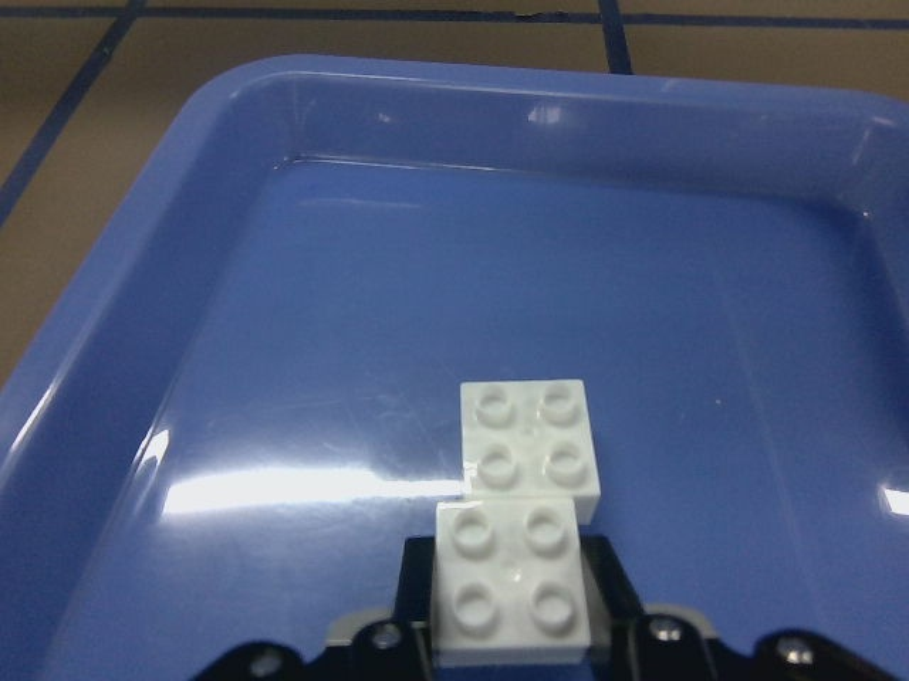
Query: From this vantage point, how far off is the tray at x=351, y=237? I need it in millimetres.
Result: 231 millimetres
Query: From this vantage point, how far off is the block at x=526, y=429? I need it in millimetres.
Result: 163 millimetres
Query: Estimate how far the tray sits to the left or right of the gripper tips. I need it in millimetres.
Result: left by 49 millimetres
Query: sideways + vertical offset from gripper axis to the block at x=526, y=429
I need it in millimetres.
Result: right by 5 millimetres and up by 35 millimetres
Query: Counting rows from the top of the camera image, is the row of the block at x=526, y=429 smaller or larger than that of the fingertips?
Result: smaller
